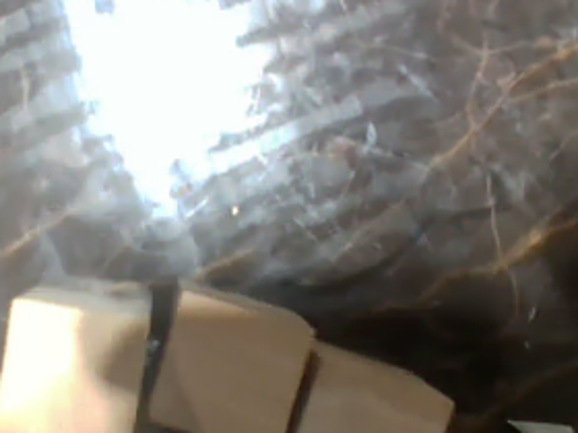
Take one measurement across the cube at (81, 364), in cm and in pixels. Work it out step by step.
Physical size ≈ 2.9 cm
Edges: (5, 353), (142, 373)
Size in the image = √((142 − 5)² + (373 − 353)²) = 138 px
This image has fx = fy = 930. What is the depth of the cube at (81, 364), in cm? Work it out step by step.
Depth = focal length × physical size / size in the image = 930 × 2.9 / 138 = 19.5 cm
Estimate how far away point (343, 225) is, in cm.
22.9
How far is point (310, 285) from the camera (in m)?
0.23
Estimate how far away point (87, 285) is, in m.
0.23
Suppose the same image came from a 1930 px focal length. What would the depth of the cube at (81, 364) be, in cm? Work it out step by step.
Depth = focal length × physical size / size in the image = 1930 × 2.9 / 138 = 40.6 cm
